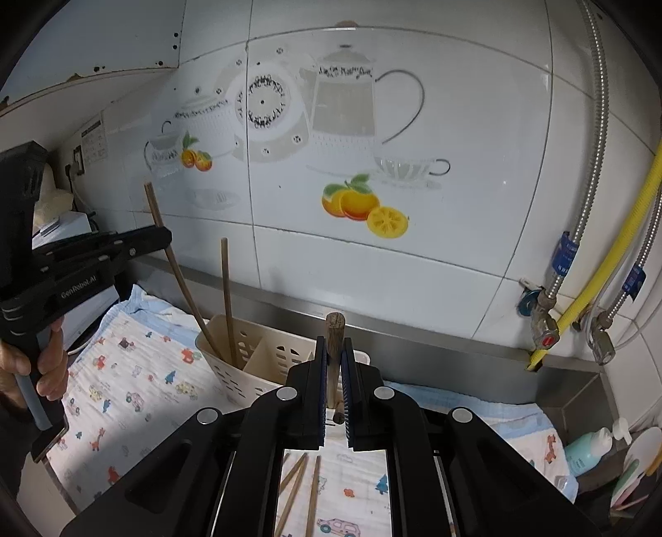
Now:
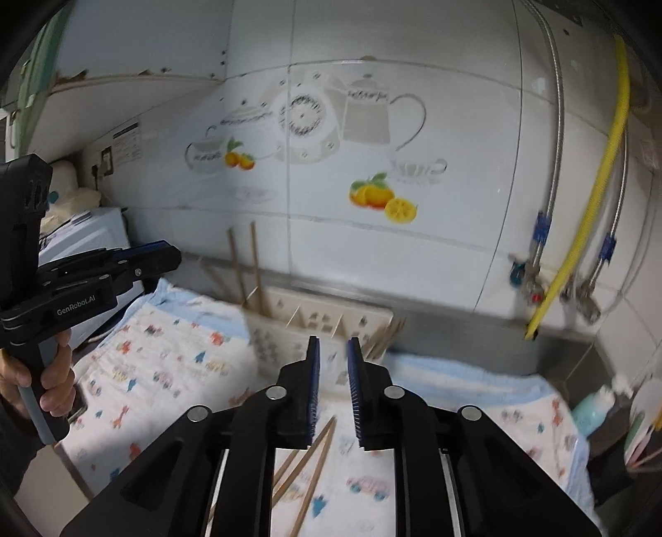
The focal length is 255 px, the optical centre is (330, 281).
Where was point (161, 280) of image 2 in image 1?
[135, 286]
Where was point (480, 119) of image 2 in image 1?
[498, 106]
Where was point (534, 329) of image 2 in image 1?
[538, 360]
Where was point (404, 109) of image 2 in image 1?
[395, 89]
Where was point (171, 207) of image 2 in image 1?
[137, 211]
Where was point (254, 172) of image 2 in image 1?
[212, 173]
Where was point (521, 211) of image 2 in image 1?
[541, 229]
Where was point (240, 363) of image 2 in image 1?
[209, 386]
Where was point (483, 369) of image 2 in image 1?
[477, 397]
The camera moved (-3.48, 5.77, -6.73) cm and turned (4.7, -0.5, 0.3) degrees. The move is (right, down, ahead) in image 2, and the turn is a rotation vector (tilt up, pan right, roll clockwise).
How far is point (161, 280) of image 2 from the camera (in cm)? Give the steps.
In image 1: (135, 286)
Lens distortion: too large to triangulate
Depth by eye ~ 56.1 cm
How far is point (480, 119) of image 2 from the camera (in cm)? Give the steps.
In image 1: (498, 106)
Lens distortion: too large to triangulate
Depth by eye ~ 23.9 cm
